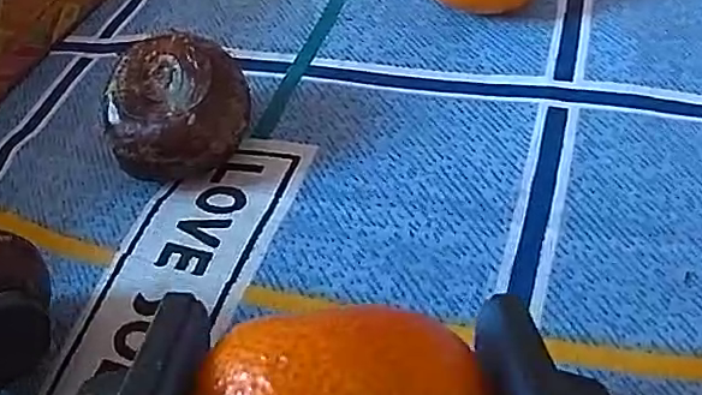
answer left or right: which way must the dark brown chestnut-like fruit at (x=178, y=89) move to be horizontally centred in the image?
Answer:
Right
Is the dark brown chestnut-like fruit at (x=178, y=89) thinner than 1.6 cm in width? Write 1 for yes and 0 for no.
Answer:
0
